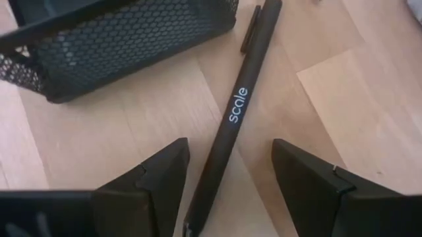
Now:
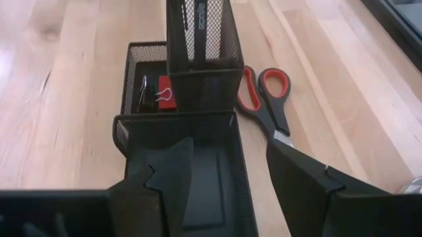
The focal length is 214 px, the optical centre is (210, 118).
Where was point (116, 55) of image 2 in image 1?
out of view
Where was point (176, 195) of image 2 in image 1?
on the gripper
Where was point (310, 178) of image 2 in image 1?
on the gripper
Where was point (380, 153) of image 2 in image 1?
out of view
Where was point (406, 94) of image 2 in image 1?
out of view
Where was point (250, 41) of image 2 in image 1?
out of view
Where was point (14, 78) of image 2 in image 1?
out of view
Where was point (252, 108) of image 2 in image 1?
out of view
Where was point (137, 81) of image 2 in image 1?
out of view
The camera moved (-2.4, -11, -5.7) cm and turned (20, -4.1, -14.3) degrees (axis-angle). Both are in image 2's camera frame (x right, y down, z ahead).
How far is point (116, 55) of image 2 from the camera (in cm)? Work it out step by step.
Match in image 1: out of view, so can't triangulate
Depth by eye ≈ 27.5 cm
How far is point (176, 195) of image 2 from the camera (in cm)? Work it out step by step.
Match in image 1: it moves with the camera, so can't triangulate
Depth by eye ≈ 7.3 cm
